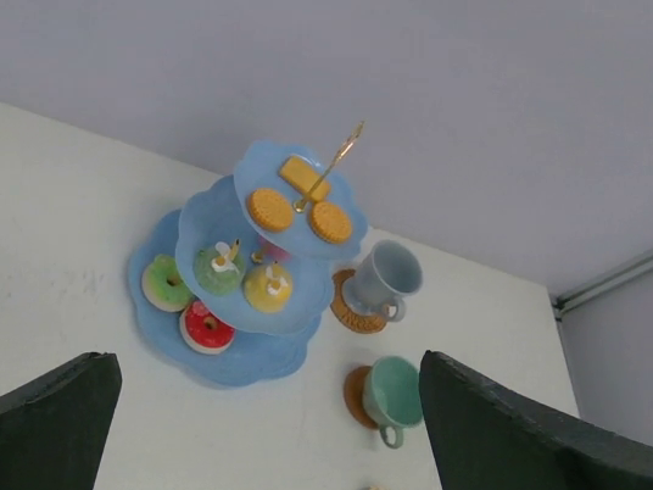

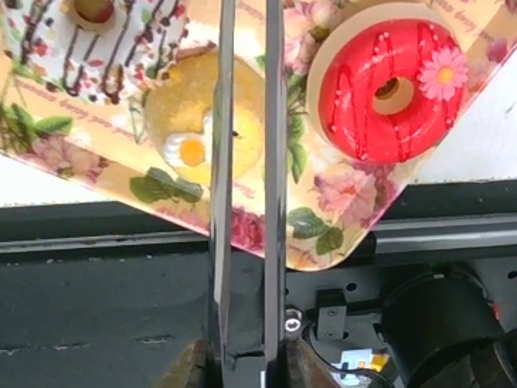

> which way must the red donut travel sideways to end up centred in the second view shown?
Left.
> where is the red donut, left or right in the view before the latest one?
Left.
